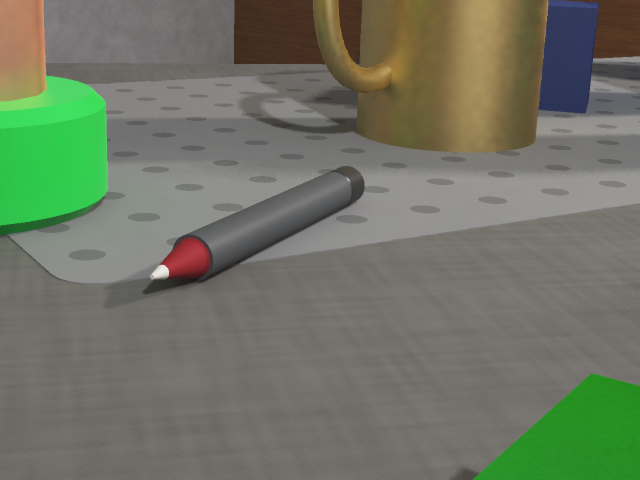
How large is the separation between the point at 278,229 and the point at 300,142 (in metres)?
0.150

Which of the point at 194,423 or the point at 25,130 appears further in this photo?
the point at 25,130

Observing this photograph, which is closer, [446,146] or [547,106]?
[446,146]

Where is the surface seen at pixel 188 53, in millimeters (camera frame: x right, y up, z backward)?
(-498, 707, -4095)

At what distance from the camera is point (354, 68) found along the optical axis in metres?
0.423

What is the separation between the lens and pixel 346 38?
3.862 m

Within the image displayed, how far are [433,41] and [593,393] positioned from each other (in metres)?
0.297

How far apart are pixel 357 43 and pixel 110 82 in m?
3.320

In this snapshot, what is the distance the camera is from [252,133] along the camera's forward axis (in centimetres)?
45.7

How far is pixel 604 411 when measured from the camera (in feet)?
0.454

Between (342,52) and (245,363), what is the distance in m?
0.218

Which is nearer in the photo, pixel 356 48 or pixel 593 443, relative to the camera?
pixel 593 443

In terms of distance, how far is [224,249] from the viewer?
0.892 ft

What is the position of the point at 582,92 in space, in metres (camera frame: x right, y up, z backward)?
(0.129, 0.073, -0.532)

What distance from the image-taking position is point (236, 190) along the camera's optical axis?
362 mm

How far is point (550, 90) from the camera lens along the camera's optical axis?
536 mm

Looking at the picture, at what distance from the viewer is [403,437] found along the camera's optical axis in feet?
0.638

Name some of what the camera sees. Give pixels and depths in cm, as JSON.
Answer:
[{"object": "marker", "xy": [259, 226], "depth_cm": 28.8}]
